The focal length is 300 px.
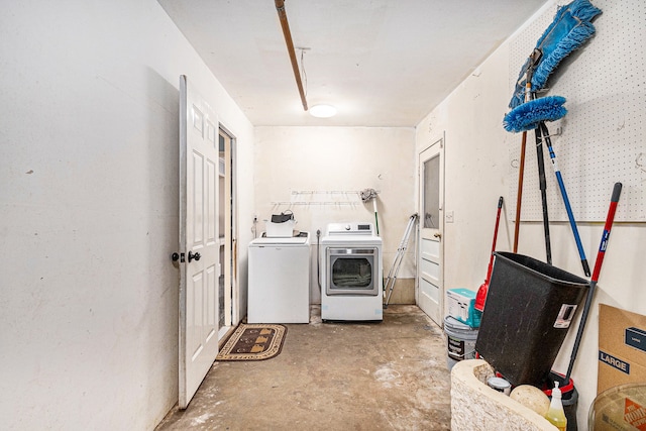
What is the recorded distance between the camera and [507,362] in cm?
147

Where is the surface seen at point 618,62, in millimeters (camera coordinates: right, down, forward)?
(1232, -640, 1271)

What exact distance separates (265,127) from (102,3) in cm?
282

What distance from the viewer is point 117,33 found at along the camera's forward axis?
1.36m

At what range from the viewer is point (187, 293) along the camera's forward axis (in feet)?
5.94

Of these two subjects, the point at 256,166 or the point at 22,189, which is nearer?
the point at 22,189

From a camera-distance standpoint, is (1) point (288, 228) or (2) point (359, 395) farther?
(1) point (288, 228)

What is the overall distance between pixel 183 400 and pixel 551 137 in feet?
8.36

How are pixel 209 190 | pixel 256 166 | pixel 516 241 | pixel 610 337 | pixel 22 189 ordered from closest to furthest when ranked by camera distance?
pixel 22 189
pixel 610 337
pixel 516 241
pixel 209 190
pixel 256 166

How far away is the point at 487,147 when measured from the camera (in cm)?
228

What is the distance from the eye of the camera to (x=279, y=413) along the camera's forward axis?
1.83m

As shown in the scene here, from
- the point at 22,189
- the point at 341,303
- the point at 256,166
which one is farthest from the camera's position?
the point at 256,166

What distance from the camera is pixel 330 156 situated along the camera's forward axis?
406 centimetres

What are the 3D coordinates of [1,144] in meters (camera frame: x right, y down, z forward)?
(-0.91, -0.20, 0.86)

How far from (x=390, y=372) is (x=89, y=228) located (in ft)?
6.98

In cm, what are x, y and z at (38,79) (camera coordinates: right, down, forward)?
(-91, -44, 97)

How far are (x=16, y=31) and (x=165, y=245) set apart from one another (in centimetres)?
113

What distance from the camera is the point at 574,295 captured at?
1276 millimetres

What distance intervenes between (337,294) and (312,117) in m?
2.10

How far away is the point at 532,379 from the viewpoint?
1381mm

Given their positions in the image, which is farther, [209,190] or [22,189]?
[209,190]

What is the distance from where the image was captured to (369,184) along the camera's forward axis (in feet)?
13.4

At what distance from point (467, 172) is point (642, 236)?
1.50 meters
